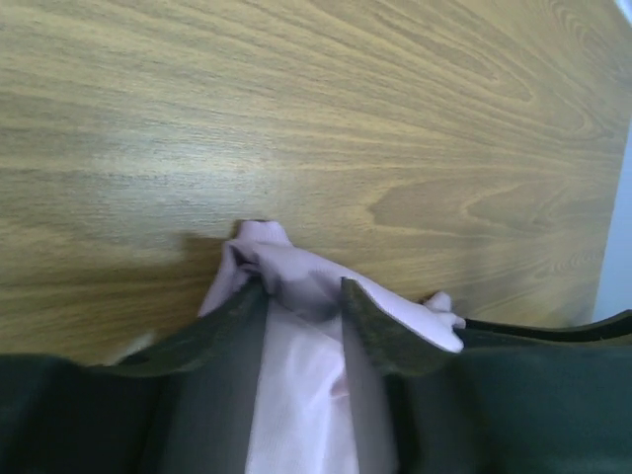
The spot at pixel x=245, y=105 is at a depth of 154 millimetres.
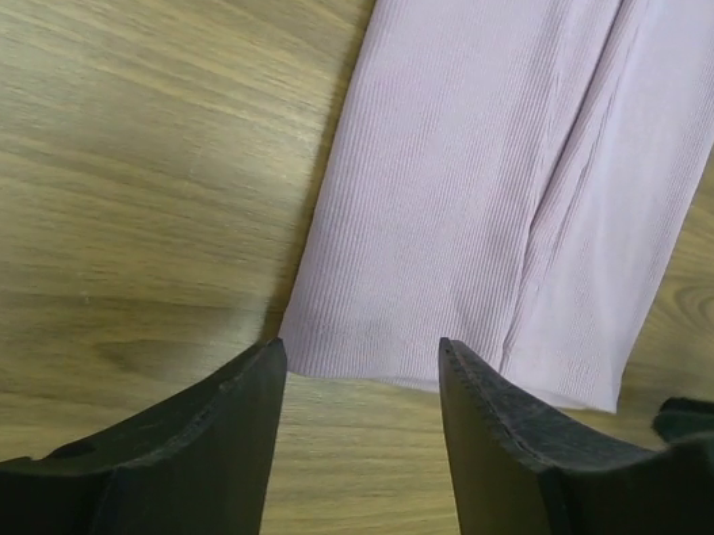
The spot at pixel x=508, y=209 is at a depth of 216 millimetres.
